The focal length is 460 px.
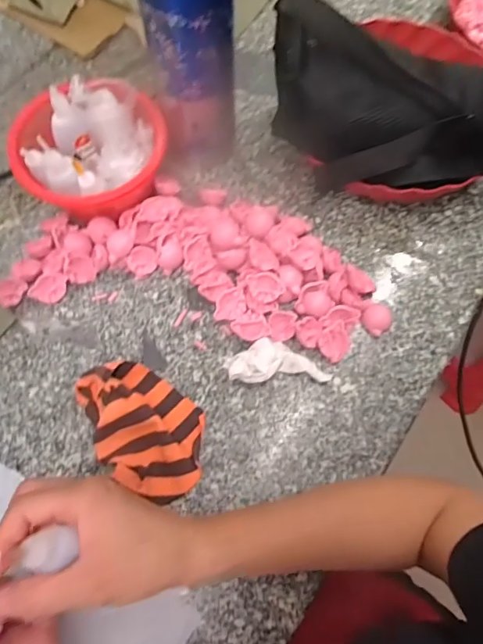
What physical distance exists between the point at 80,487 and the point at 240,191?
357 mm

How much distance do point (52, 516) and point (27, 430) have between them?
0.586 ft

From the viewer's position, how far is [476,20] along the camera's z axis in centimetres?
58.3

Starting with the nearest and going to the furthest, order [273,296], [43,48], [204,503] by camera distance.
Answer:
1. [204,503]
2. [273,296]
3. [43,48]

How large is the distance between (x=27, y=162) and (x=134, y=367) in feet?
0.758

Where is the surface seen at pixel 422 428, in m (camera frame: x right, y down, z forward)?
(0.462, 0.272, 1.171)

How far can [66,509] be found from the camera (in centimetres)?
26.4

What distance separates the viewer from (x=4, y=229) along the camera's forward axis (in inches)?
19.68

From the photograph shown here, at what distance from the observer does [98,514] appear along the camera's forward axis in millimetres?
267

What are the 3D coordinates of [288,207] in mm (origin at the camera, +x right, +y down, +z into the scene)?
(52, -126, 506)

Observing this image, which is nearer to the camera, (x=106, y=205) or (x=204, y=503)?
(x=204, y=503)

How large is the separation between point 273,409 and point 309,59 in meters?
0.325

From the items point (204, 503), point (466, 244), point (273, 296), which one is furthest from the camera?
point (466, 244)

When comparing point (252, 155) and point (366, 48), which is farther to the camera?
point (252, 155)

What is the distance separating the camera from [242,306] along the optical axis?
44.9 cm

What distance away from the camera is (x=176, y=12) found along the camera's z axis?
0.360m

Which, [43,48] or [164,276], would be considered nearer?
[164,276]

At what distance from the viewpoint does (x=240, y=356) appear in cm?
42.8

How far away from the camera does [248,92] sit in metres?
0.570

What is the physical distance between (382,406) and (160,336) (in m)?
0.223

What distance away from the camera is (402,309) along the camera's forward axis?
1.536 ft

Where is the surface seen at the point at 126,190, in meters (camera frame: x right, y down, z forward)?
(-0.117, -0.133, 0.464)

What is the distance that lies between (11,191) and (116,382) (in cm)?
26.5
